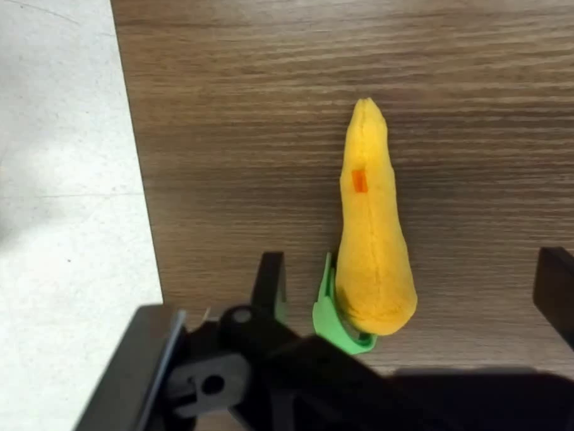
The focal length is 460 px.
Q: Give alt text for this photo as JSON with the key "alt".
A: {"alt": "A soft toy carrot lying on a brown surface, with dark gripper parts at the edges"}
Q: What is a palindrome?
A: A palindrome is a word or phrase that reads the same forwards and backwards.
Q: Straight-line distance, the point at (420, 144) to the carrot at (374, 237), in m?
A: 0.078 metres
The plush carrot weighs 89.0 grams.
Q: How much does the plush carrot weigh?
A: The plush carrot weighs 89.0 grams.
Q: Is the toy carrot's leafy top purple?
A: No, it's green.
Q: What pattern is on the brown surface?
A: Wood grain
